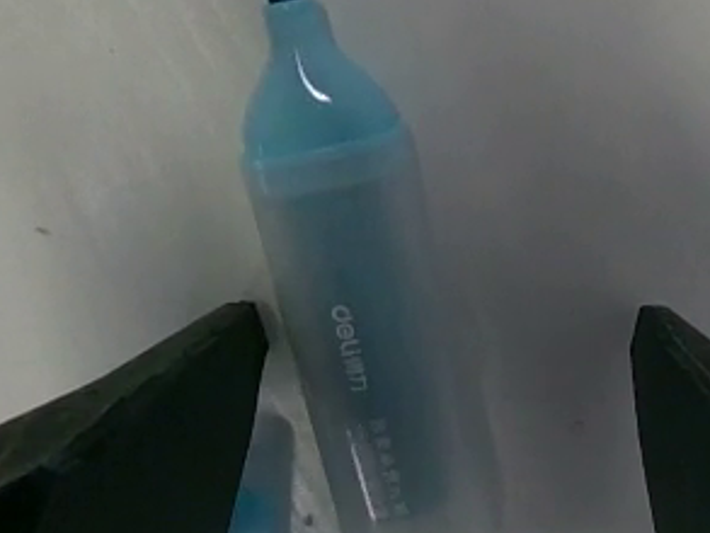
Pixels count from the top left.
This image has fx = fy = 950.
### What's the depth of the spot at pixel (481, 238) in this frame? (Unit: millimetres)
143 mm

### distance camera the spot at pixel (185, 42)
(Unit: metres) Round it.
0.14 m

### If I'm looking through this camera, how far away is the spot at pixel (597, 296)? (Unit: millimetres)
145 mm

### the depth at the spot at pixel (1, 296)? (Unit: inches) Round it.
6 in

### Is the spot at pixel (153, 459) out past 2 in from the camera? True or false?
True

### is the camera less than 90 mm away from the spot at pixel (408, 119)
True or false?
False

